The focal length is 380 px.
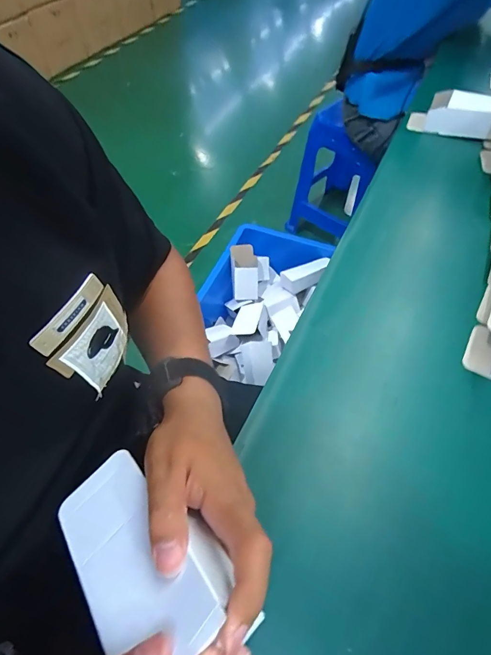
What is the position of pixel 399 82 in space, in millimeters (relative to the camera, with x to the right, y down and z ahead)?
(419, -665, 1036)

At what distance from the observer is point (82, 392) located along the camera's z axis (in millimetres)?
286

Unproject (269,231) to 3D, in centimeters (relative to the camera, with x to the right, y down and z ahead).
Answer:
(6.9, -27.4, 108.5)

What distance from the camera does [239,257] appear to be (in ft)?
3.485

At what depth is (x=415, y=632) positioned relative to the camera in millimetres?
351

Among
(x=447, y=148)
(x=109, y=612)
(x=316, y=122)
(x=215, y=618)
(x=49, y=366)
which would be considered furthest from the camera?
(x=316, y=122)

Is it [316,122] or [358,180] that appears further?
[358,180]

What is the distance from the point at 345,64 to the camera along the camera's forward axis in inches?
43.18

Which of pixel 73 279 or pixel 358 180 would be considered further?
pixel 358 180

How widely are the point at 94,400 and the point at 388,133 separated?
1.118m

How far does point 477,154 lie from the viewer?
2.103ft

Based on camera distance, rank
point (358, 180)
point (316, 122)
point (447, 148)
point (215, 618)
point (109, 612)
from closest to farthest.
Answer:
point (215, 618)
point (109, 612)
point (447, 148)
point (316, 122)
point (358, 180)

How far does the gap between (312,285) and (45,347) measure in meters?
0.863

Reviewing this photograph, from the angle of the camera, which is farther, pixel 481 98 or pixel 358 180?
pixel 358 180

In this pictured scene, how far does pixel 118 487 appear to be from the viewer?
0.259 m

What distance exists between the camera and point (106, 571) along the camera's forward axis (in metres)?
0.223

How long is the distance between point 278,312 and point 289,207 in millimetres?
943

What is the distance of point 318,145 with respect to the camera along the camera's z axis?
1.332 meters

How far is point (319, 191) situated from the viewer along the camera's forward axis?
1.804 meters

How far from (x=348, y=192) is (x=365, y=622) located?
1741 millimetres

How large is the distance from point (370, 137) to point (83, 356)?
1.133 meters

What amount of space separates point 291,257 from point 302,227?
1.877 feet

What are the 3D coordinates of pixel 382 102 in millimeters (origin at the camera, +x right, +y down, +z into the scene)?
(375, -614, 1041)
